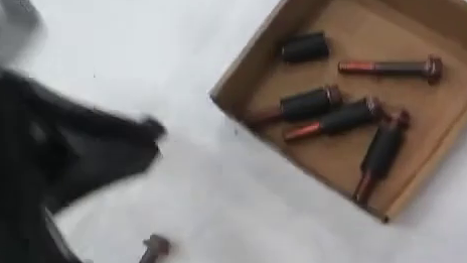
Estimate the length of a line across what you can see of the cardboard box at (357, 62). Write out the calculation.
True span ≈ 15.3 cm
Opposite edges: (277, 7), (459, 132)
Span in pixels = √((459 - 277)² + (132 - 7)²) = 221 px
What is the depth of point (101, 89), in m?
0.405
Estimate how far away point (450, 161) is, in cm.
35.0
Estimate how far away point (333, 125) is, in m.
0.352
